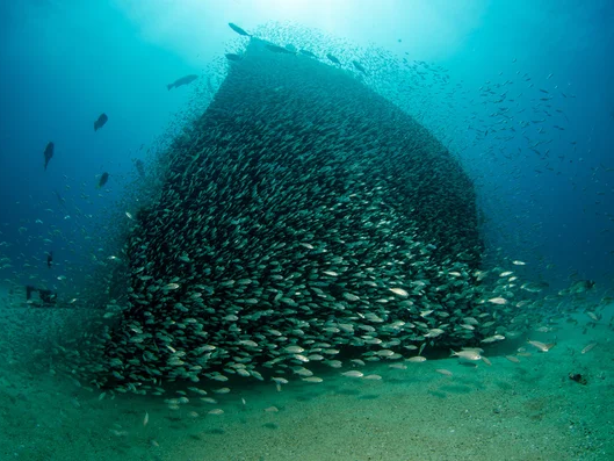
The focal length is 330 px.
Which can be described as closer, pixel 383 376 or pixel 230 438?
pixel 230 438

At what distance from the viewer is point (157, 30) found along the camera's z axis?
206 feet

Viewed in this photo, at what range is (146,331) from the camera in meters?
5.64

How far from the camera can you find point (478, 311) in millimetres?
6911

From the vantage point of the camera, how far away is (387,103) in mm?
10162

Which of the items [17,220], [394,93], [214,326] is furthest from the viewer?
[17,220]

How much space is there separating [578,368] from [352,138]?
6.27m

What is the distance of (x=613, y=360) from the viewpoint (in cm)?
516

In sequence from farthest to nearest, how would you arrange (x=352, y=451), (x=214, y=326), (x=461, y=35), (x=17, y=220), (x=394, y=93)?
1. (x=17, y=220)
2. (x=461, y=35)
3. (x=394, y=93)
4. (x=214, y=326)
5. (x=352, y=451)

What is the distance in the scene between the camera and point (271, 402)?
556cm

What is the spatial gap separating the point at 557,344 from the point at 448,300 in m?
2.08

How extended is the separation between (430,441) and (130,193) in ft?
25.2

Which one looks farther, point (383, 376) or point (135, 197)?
point (135, 197)

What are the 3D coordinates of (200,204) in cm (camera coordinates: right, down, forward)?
(-214, -51, 669)

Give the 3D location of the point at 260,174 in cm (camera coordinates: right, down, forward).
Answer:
(-100, -121, 721)

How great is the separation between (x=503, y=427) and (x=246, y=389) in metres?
4.08

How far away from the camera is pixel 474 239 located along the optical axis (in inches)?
343

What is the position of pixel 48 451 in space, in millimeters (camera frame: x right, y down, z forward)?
(-3542, 3017, 4532)

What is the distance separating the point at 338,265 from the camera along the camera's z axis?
6332 millimetres

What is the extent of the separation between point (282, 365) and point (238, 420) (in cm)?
107

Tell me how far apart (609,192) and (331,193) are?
9117cm

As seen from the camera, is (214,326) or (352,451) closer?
(352,451)

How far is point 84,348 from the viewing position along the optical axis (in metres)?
6.47
